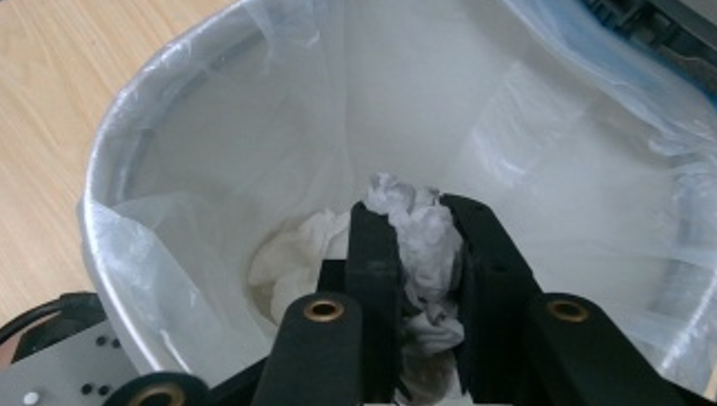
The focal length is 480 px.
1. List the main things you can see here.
Gripper, crumpled tissues, lined bin, wood-coloured surface
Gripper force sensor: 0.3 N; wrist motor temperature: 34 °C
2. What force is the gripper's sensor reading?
The gripper's force sensor is reading 0.3 N.
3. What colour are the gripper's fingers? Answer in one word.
Black
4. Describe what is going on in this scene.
A black two-fingered gripper is holding a crumpled piece of white tissue or paper over a bin lined with a clear plastic bag. More crumpled white material is already lying at the bottom of the bin. The bin stands on a light wood-coloured surface.
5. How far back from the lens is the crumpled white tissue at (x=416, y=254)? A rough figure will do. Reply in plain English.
Around 0.09 metres.
